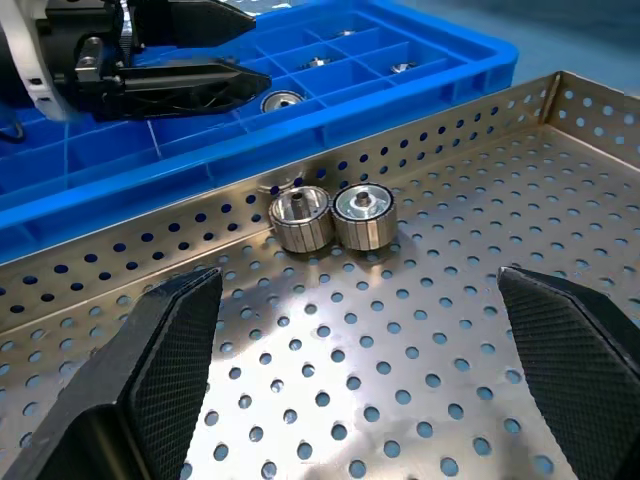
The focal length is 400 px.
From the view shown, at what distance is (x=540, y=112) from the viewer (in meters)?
0.297

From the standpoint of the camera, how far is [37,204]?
0.189 m

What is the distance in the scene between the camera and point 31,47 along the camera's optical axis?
178mm

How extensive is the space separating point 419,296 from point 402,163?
10.7cm

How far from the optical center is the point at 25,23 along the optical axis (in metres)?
0.173

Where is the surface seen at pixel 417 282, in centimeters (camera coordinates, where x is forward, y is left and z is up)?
(20.6, -5.4, -2.2)

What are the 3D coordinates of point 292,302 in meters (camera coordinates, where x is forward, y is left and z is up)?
(0.206, 0.012, -0.032)

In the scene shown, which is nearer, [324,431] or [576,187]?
[324,431]

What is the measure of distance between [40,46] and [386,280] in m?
0.204

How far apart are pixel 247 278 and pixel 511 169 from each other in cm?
19.1

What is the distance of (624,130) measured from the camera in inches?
9.95

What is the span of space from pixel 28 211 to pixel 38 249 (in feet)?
0.069

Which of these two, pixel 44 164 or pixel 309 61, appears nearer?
pixel 44 164

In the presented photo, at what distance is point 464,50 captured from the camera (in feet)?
0.959

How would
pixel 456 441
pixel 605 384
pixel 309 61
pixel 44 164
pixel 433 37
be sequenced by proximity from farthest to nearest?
pixel 309 61 > pixel 433 37 > pixel 44 164 > pixel 456 441 > pixel 605 384

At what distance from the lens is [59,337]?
0.670 feet

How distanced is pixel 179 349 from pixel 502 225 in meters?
0.208

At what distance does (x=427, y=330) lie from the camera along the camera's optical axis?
0.185m

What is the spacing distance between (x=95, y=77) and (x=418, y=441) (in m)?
0.213

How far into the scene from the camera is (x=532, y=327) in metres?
0.086

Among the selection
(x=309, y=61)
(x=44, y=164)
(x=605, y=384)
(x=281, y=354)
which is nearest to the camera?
(x=605, y=384)

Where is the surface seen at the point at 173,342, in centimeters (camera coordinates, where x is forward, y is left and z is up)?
(6.9, 2.5, -1.8)

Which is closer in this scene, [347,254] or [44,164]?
[347,254]
